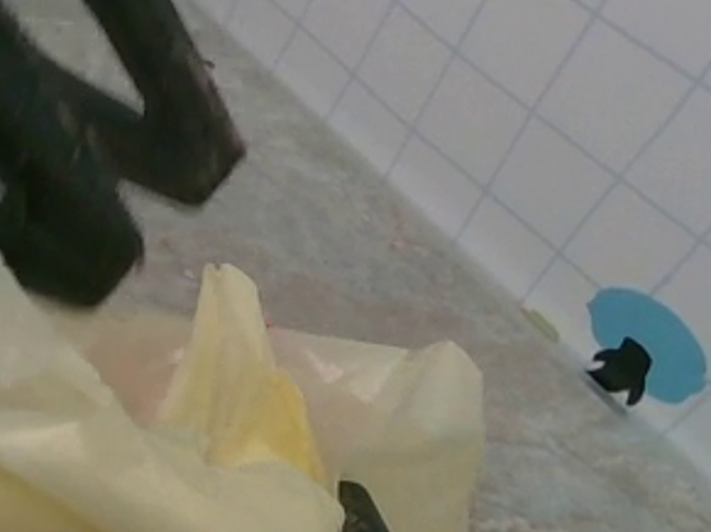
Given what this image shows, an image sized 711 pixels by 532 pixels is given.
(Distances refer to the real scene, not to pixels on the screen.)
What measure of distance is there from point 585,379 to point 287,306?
230 mm

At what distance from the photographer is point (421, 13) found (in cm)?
71.8

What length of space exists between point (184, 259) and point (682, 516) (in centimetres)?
32.7

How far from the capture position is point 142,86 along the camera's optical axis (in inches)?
5.28

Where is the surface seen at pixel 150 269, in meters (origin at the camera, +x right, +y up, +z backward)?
(-0.117, -0.002, -0.540)

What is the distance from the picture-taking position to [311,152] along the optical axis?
0.717m

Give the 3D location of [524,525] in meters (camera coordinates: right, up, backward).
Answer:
(0.087, -0.135, -0.517)

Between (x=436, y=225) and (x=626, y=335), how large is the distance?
0.543 feet

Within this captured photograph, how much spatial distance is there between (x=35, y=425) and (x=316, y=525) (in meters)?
0.026

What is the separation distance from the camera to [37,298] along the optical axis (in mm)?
112

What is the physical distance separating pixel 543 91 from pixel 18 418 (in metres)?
0.619

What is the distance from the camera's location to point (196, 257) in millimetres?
568

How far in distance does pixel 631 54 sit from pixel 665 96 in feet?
0.115

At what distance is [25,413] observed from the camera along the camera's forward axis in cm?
8.5

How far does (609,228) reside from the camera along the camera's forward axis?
65.8 centimetres

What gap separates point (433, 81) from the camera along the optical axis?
2.376 feet

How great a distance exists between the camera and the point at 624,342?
2.194 feet

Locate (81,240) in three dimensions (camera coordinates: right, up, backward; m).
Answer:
(-0.031, 0.003, -0.106)
